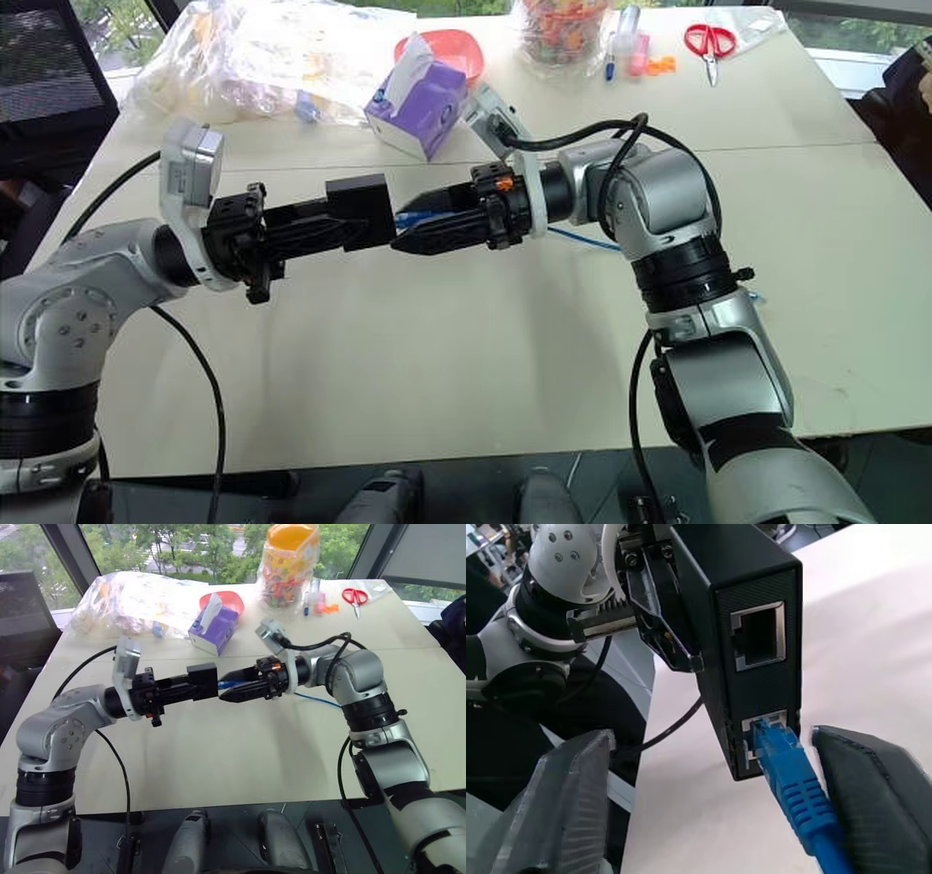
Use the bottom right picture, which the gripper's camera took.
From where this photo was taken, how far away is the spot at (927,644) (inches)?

around 12.0 in

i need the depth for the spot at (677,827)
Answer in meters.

around 0.290 m

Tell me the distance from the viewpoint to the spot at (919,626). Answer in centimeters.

around 32.2 cm

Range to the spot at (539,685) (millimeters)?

around 314 mm

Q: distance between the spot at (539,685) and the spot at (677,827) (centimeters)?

around 14.6 cm

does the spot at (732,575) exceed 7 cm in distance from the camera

yes

